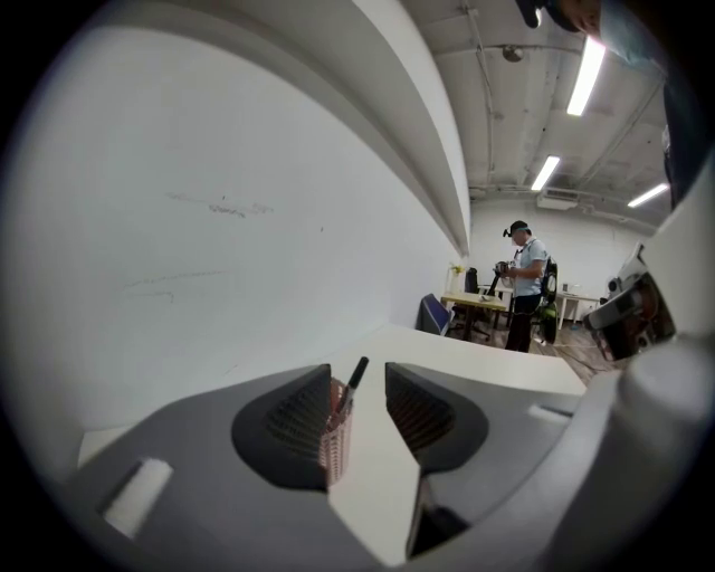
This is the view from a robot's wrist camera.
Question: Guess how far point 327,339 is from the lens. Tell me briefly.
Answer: The distance from the camera to point 327,339 is 0.378 metres.

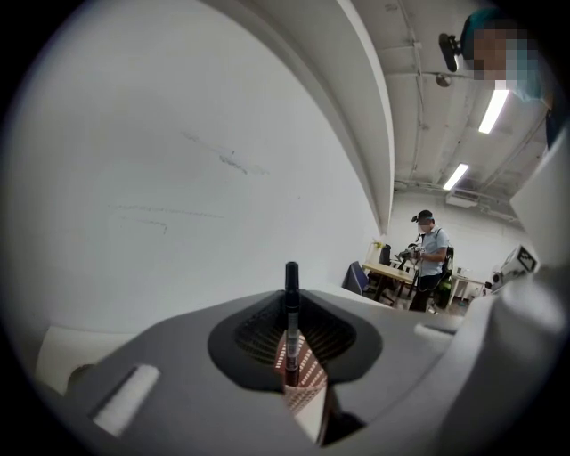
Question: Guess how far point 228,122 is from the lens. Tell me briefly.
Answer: The distance from the camera to point 228,122 is 0.168 metres.

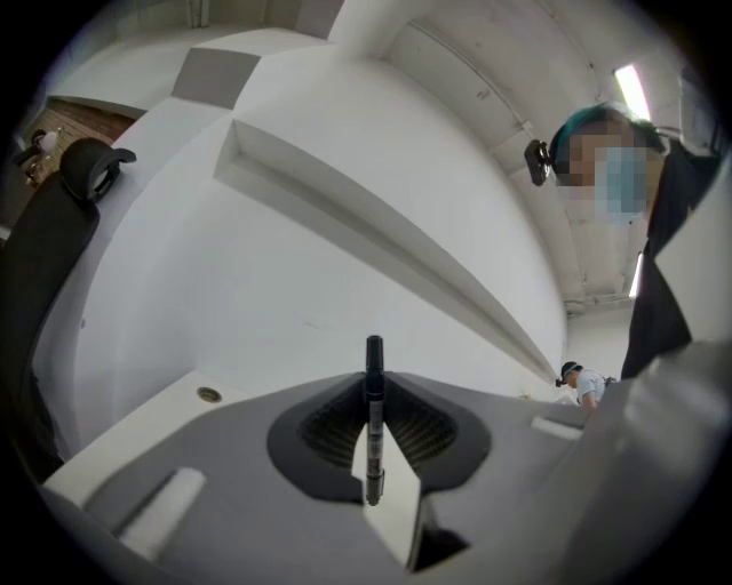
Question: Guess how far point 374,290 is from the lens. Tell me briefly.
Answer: The distance from the camera to point 374,290 is 0.651 metres.

